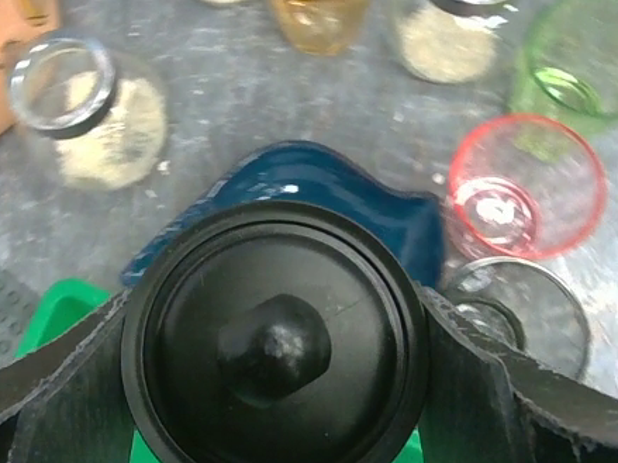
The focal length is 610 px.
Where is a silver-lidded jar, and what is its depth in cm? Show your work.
Pixel: (85, 89)
Opposite edges: (9, 80), (161, 150)
Size in pixels = √((161 − 9)² + (150 − 80)²) = 167 px
Physical size ≈ 11.0 cm
Depth = focal length × physical size / size in pixels = 610 × 11.0 / 167 = 40.2 cm
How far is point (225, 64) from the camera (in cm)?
47.4
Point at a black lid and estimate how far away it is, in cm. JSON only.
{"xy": [275, 359], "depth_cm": 10.7}
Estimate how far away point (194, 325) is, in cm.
11.9
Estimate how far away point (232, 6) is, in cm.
48.6
